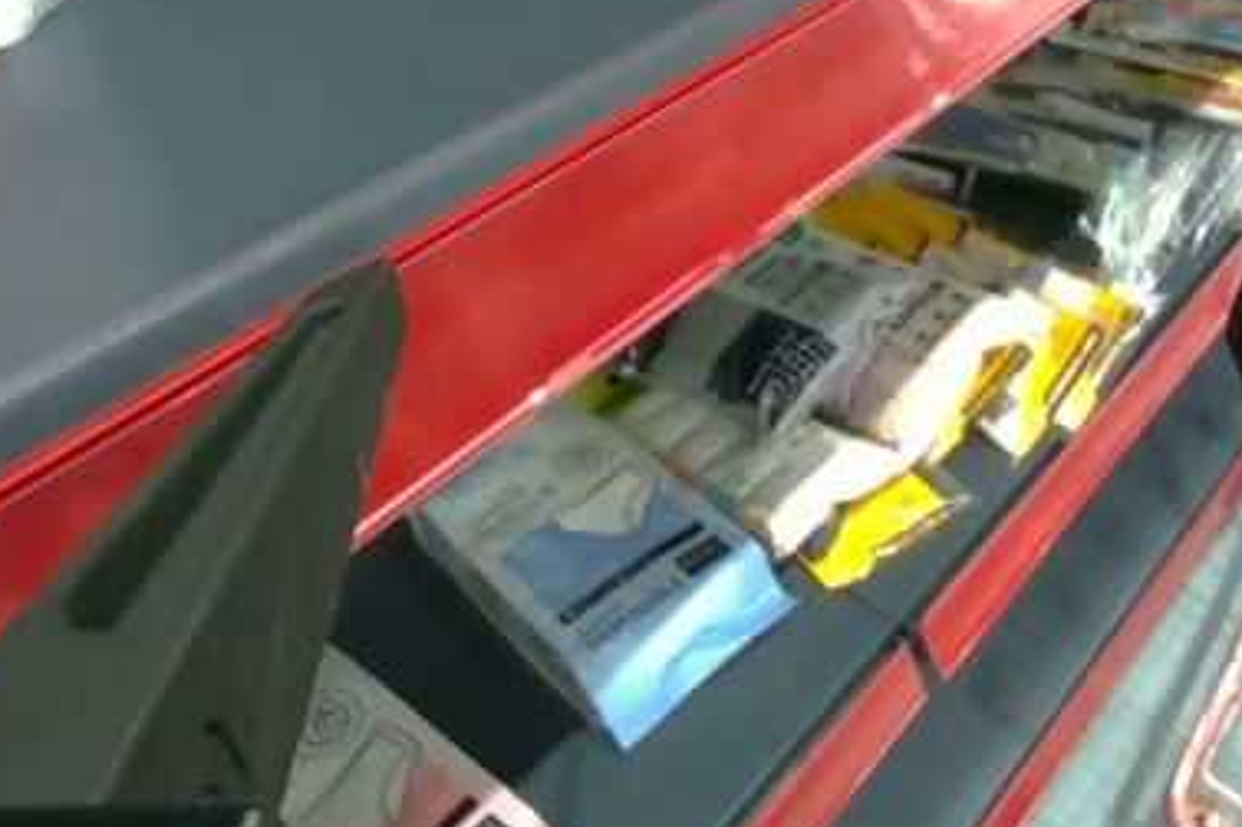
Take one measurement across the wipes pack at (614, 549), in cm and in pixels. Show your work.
Physical size: about 12.0 cm
Opposite edges: (515, 641), (684, 484)
Apparent size = sqrt((684 - 515)^2 + (641 - 484)^2) = 231 px
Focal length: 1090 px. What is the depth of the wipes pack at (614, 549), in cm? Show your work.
Depth = focal length * physical size / apparent size = 1090 * 12.0 / 231 = 56.6 cm
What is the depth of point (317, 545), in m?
0.105
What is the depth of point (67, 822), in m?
0.065
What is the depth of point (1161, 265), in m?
0.743
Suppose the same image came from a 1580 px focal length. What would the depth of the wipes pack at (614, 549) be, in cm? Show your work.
Depth = focal length * physical size / apparent size = 1580 * 12.0 / 231 = 82.1 cm
